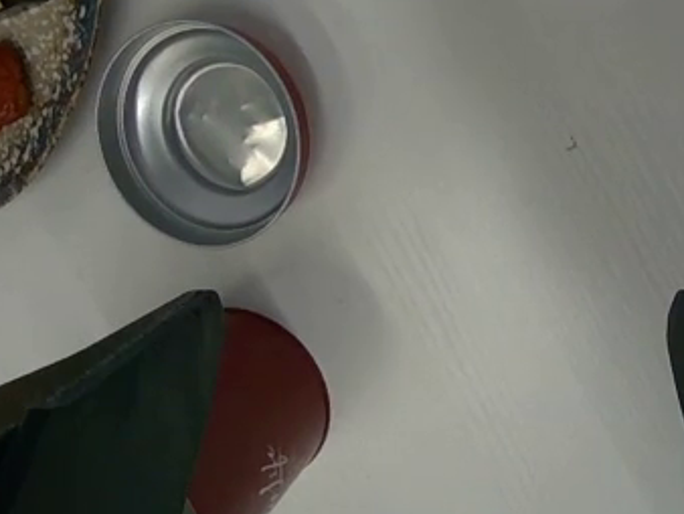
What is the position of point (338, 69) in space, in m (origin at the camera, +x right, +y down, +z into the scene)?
(-0.001, -0.072, 0.306)

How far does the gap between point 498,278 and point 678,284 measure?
0.224ft

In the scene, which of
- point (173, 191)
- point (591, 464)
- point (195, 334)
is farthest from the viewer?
point (173, 191)

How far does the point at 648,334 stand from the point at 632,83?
9.5cm

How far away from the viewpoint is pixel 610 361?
30.0 cm

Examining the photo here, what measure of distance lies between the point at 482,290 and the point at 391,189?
0.177ft

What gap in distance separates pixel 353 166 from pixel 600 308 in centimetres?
11.1

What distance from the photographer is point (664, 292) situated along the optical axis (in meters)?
0.28

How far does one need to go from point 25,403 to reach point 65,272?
30.5cm

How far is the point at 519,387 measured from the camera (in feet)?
1.05

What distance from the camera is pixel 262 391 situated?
32.1 cm

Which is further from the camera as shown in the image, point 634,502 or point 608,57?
point 634,502

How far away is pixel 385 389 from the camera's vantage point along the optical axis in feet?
1.13

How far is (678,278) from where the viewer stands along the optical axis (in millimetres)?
279

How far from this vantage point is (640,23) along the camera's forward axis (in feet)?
0.84

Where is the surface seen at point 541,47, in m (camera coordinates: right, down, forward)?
(0.071, -0.075, 0.273)

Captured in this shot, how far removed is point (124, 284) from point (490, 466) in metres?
0.18

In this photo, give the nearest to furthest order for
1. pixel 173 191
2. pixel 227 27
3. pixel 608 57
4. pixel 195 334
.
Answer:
pixel 195 334
pixel 608 57
pixel 227 27
pixel 173 191

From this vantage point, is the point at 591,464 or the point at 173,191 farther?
the point at 173,191

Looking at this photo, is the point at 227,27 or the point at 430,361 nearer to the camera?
the point at 227,27

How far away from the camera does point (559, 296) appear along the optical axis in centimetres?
30.0

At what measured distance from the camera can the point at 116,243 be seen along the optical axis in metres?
0.37

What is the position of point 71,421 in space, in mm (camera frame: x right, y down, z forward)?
(-31, 19, 98)
